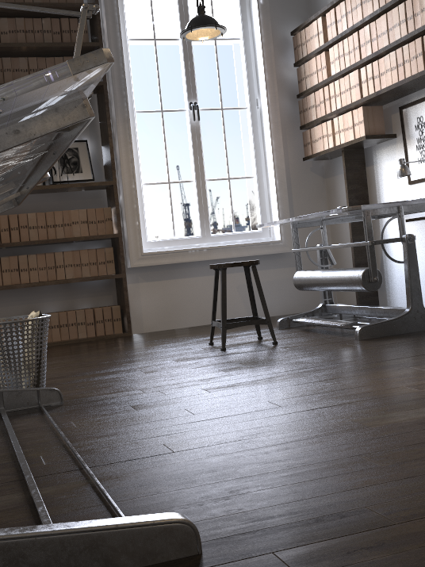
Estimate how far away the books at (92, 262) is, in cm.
573.8
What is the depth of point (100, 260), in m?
5.724
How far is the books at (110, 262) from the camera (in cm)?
577.4
